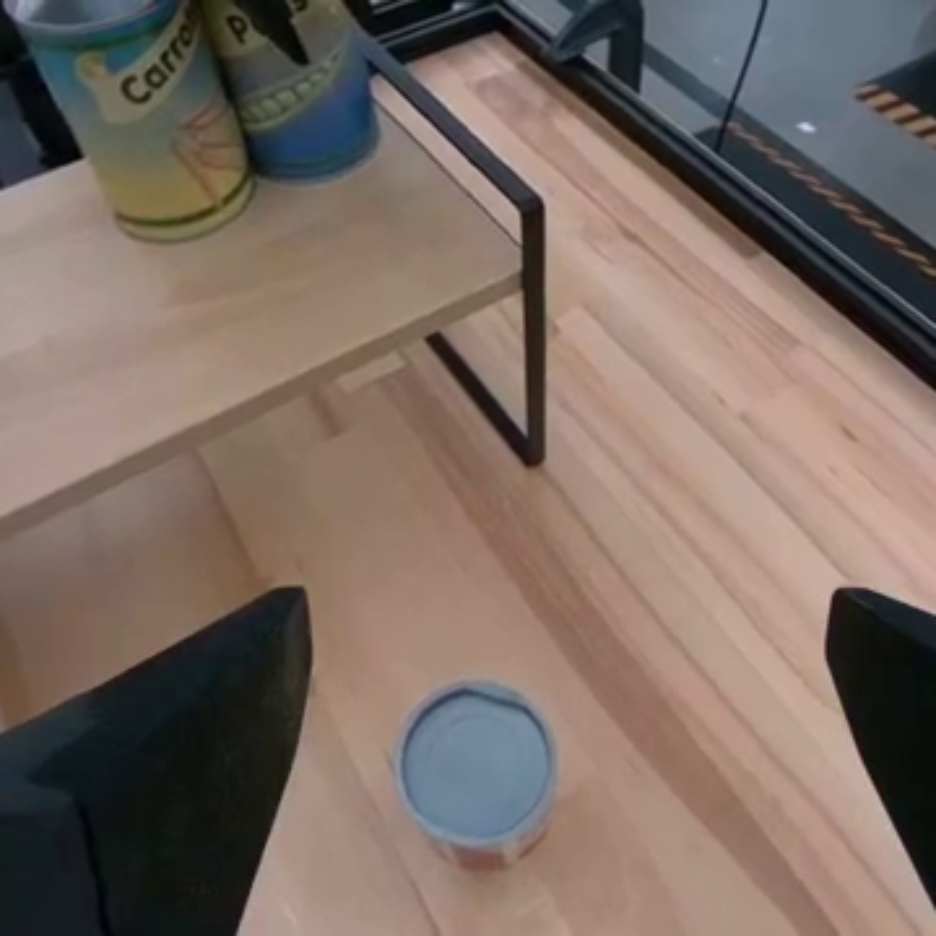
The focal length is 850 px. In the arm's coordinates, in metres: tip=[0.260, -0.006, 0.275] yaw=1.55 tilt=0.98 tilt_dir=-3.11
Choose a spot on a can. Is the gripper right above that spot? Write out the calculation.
Can: pixel (126, 61)
Going straight down, the gripper lands at: (582, 932)
Error right in the picture ≈ -0.159 m
Error up in the picture ≈ 0.266 m
Picture right, in the arm's axes = (cos(yaw), sin(yaw)) = (cos(1.55), sin(1.55)) = (0.021, 1.000)
Picture up, in the arm's axes = (-sin(yaw), cos(yaw)) = (-1.000, 0.021)
Move = error right × picture right + error up × picture up = -0.159 × (0.021, 1.000) + 0.266 × (-1.000, 0.021) = (-0.269, -0.153) m
Goal = tip + move = (0.260, -0.006) + (-0.269, -0.153) = (-0.009, -0.159) m
Distance to move = √((-0.269)² + (-0.153)²) = 0.309 m
Lined up (within 0.02 m)? 0.309 ≥ 0.02, so no
